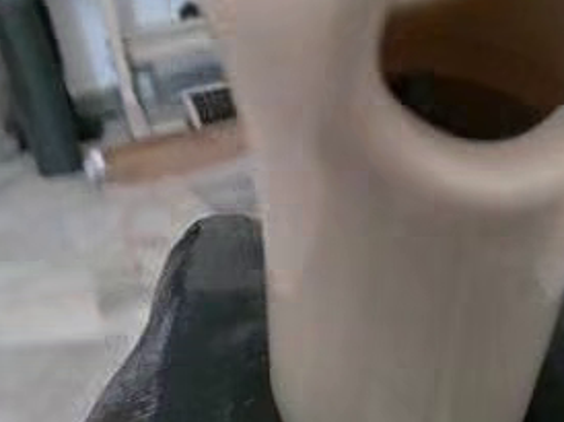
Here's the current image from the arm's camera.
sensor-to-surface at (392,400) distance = 2 in
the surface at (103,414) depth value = 3 in
